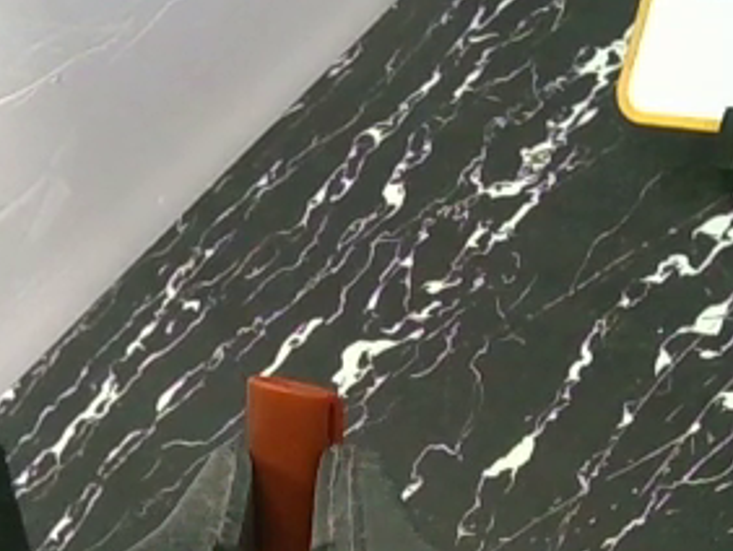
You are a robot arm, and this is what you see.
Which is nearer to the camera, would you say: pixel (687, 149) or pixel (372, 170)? pixel (687, 149)
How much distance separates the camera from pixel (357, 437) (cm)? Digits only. 51.7
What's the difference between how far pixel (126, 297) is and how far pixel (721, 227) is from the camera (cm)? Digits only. 21.6
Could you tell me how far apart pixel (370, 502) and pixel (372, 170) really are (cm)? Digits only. 58.1
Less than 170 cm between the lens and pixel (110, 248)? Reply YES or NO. YES.
